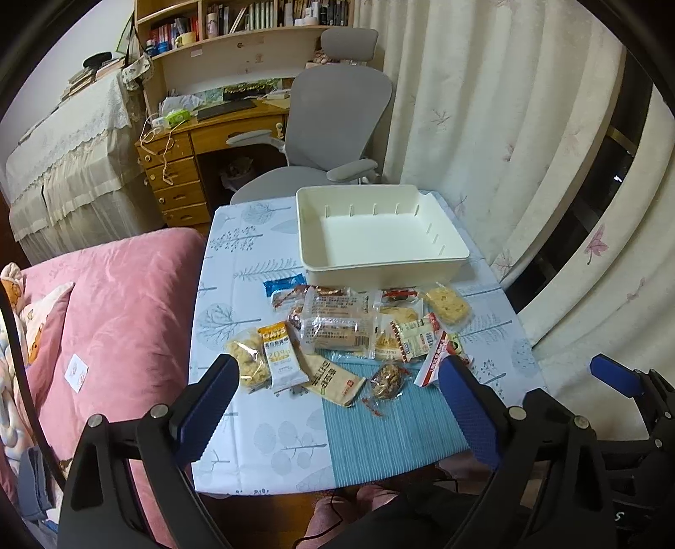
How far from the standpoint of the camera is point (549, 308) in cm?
36.6

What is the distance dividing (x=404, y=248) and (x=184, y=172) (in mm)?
1234

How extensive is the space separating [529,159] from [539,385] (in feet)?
1.396

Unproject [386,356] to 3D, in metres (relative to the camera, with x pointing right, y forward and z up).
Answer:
(0.077, 0.386, -0.108)

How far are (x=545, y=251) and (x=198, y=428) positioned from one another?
0.701 meters

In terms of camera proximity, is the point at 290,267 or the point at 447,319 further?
the point at 290,267

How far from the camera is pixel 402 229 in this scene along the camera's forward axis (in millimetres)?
595

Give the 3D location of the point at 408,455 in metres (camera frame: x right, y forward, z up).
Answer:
(0.105, 0.311, -0.247)

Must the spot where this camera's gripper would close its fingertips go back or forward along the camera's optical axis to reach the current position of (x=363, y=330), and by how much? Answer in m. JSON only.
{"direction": "forward", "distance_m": 0.238}

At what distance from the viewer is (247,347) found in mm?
377

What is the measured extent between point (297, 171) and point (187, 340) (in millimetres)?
849

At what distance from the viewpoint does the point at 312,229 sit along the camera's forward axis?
581 millimetres

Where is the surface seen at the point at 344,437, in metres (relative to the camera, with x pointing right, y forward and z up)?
(0.012, 0.328, -0.217)

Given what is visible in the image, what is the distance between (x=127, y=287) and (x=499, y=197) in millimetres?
1011

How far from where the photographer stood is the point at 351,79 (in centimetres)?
76.5

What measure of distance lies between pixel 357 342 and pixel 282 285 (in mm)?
178

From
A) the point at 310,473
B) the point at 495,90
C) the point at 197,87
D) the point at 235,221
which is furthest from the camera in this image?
the point at 197,87

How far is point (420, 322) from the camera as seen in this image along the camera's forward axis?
0.399 meters

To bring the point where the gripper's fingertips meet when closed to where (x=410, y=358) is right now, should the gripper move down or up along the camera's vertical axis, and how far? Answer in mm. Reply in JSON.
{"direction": "down", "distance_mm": 74}

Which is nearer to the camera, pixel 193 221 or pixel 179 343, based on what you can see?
pixel 179 343

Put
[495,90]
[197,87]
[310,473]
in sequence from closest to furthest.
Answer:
[310,473], [495,90], [197,87]

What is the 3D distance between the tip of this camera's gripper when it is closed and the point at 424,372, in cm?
25.7

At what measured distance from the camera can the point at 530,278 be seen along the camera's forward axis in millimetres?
474

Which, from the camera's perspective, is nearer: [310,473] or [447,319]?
[310,473]

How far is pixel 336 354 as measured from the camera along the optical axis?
0.405 meters

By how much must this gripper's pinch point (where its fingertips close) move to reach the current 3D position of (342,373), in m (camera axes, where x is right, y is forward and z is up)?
(0.009, 0.245, -0.096)

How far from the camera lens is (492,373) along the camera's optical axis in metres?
0.387
